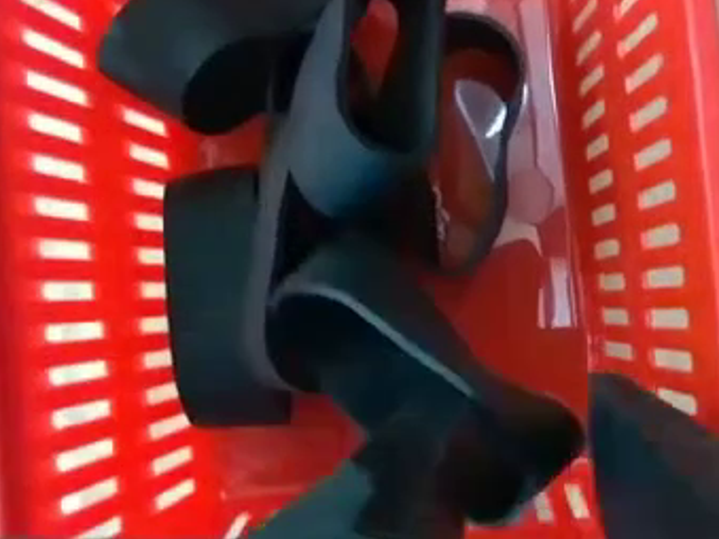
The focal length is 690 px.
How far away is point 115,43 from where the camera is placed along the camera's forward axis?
0.432 ft

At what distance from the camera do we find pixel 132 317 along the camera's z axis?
14.0 cm

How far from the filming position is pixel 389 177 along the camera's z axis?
4.23 inches

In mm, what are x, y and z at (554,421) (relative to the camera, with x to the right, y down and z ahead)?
(28, 22, 95)

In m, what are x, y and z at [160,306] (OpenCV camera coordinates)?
(-0.039, 0.008, 0.147)

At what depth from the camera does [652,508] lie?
7.3 cm

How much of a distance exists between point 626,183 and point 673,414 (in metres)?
0.053

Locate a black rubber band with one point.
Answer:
(355, 175)

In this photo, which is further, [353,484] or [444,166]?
[444,166]

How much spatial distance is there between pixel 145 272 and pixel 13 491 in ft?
0.157

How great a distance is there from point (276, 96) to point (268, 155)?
0.043ft

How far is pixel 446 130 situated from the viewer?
0.153 meters

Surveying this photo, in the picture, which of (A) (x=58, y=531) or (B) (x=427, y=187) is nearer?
(A) (x=58, y=531)

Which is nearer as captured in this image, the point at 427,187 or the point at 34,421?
the point at 34,421

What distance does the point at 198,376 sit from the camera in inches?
5.49

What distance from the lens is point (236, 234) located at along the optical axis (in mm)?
133

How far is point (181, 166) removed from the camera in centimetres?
15.9

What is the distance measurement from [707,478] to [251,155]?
0.397 feet
